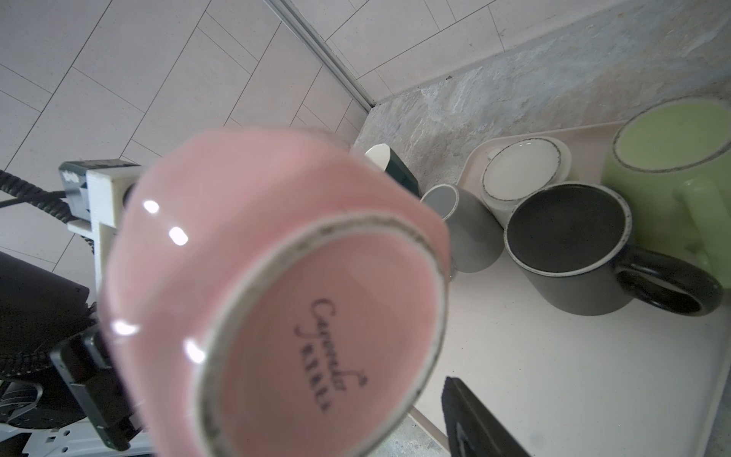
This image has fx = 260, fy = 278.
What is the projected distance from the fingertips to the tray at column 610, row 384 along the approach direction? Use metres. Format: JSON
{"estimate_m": 0.080}
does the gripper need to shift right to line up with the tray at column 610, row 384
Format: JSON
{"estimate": true}
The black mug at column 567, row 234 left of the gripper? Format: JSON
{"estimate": false}
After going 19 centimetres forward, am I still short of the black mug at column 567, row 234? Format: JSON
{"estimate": false}
